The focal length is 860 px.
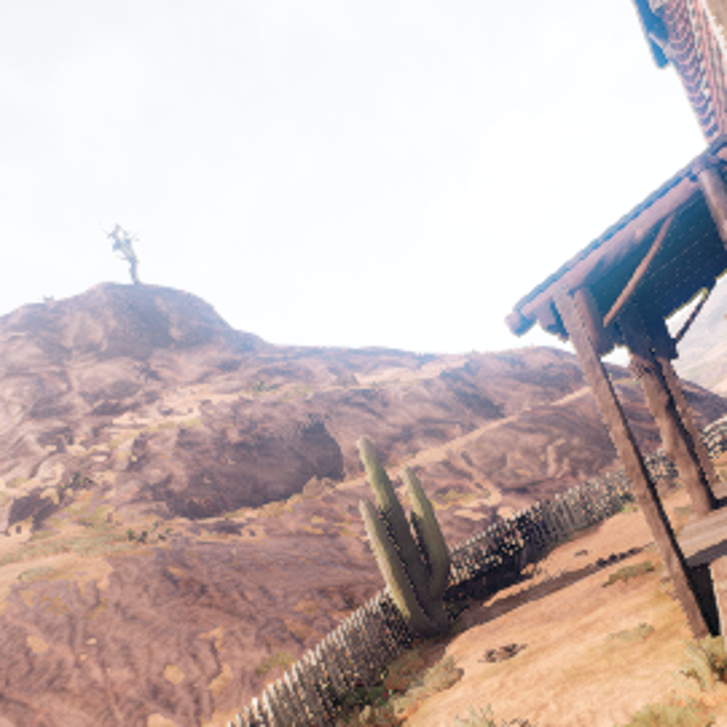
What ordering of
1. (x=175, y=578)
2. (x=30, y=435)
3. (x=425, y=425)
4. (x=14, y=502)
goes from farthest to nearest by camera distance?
(x=30, y=435) > (x=425, y=425) > (x=14, y=502) > (x=175, y=578)

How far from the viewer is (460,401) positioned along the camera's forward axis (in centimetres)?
3361

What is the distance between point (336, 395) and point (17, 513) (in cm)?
1209

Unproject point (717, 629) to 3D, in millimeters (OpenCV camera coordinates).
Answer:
(3073, 2320, 6904)

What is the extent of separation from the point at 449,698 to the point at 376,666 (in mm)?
3151

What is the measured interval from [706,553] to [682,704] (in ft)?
6.66

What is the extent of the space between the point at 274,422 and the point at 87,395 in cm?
1189

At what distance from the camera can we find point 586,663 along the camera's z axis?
7958 mm

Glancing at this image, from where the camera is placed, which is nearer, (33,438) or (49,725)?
(49,725)

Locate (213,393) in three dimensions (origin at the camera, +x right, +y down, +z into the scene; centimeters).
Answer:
(-625, 159, 3790)

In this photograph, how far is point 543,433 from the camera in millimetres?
27899

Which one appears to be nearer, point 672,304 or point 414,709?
point 414,709

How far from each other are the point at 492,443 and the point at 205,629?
48.2 ft

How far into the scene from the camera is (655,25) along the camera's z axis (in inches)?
465

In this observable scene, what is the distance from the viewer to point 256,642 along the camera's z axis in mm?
14516

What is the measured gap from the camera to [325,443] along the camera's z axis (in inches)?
1252

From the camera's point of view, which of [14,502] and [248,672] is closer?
[248,672]

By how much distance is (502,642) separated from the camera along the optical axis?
10.7 m

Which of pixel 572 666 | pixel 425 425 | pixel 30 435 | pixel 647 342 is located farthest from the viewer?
pixel 30 435

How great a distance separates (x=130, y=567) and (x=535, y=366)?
22.7m

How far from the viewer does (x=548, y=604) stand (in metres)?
12.0

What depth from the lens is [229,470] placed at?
95.1ft

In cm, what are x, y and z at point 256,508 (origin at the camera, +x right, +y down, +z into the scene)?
(-329, 476, 2725)
